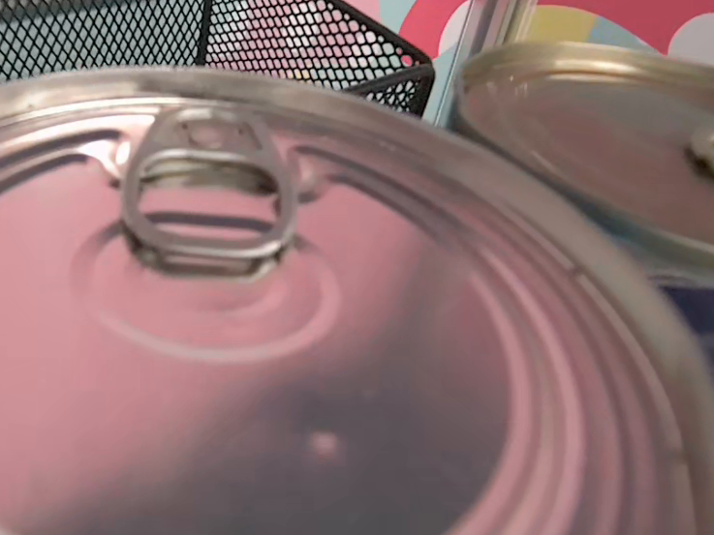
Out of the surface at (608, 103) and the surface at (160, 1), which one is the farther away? the surface at (160, 1)
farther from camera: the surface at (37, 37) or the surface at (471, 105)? the surface at (37, 37)
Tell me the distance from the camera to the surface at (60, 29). 29.0 centimetres
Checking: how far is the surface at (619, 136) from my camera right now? 11.9 centimetres
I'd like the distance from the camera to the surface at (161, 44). 34.0 centimetres
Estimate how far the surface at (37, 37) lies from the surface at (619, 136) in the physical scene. 26.4 centimetres
